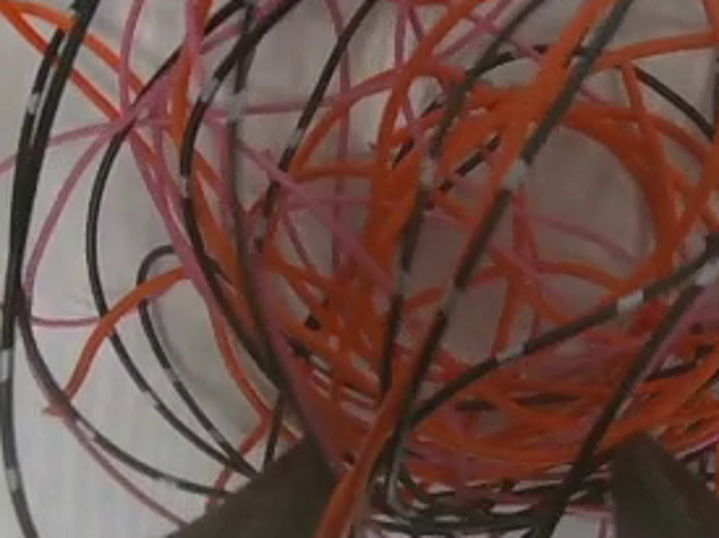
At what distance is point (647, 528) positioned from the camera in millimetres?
115

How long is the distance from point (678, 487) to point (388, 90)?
0.076m

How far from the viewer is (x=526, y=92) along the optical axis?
0.148 metres

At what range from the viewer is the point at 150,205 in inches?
6.85

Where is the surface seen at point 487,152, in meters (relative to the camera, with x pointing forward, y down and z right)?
(0.154, -0.018, 0.019)

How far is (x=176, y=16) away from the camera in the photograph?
0.168 metres

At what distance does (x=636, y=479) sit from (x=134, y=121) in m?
0.096

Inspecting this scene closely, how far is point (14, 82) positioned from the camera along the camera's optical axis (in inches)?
6.87

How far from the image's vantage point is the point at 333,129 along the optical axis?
16.3 cm

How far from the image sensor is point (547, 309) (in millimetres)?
154

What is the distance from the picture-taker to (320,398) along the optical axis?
0.156 meters

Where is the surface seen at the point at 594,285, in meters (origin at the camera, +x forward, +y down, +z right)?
(0.158, 0.002, 0.037)

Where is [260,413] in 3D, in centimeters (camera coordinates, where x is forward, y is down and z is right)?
(17.4, 2.4, -1.7)

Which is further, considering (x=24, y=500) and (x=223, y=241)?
(x=24, y=500)

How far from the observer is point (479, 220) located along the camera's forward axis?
0.152 meters

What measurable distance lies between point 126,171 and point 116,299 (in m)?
0.022

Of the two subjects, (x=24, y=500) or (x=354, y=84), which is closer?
(x=354, y=84)

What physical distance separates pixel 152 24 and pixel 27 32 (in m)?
0.020

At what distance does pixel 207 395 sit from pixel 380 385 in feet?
0.130

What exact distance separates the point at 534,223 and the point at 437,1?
0.120ft
